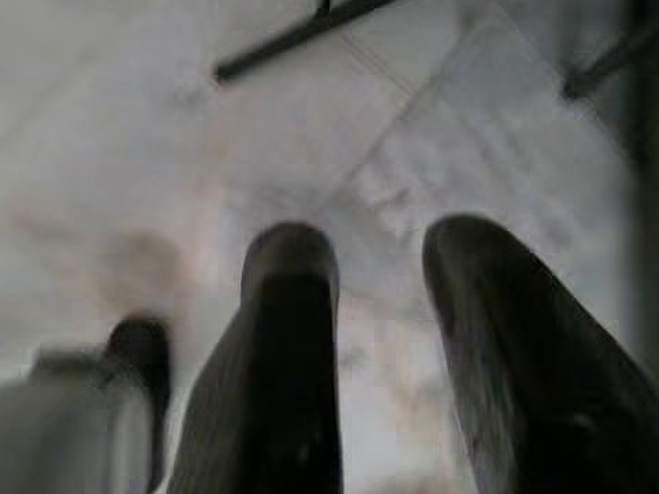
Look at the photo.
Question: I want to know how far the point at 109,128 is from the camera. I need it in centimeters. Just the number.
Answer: 62.6

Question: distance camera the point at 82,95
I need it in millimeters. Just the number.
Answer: 620

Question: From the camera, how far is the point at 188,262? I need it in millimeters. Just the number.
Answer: 644

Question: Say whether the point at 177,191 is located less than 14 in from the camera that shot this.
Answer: no

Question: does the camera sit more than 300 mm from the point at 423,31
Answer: yes

